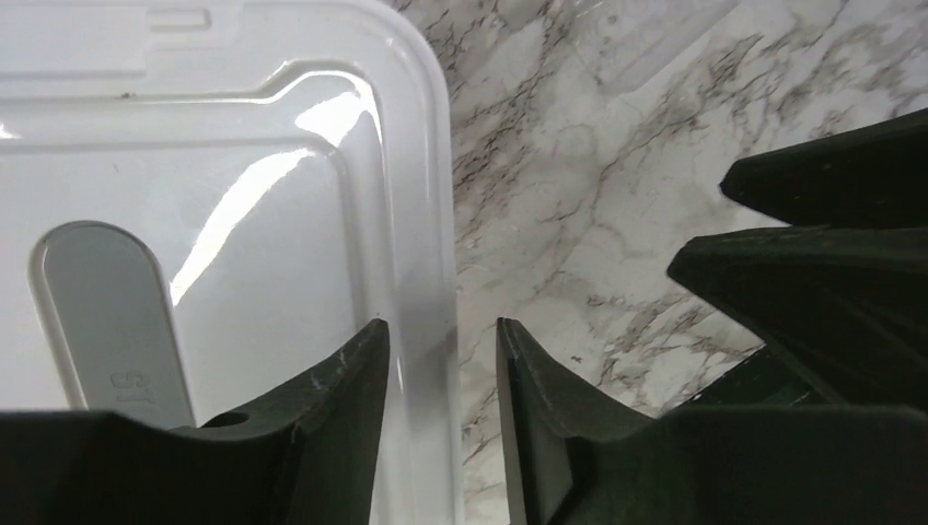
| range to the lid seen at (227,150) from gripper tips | 8 centimetres |
